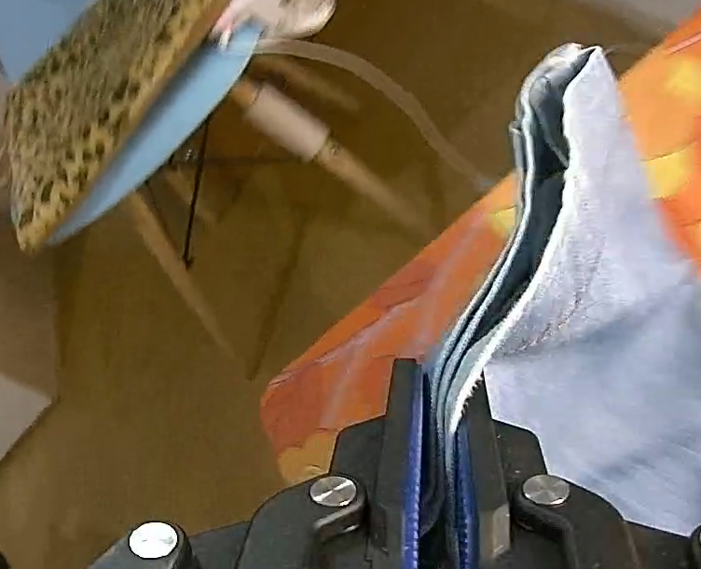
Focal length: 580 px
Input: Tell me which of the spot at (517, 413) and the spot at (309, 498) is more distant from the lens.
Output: the spot at (517, 413)
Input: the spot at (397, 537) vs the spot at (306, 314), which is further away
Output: the spot at (306, 314)
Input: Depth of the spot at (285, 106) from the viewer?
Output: 66.1 centimeters
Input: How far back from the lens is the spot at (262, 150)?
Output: 110.6 centimeters
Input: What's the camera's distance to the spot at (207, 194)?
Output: 108.9 centimeters
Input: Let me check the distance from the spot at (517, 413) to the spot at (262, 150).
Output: 95.3 centimeters
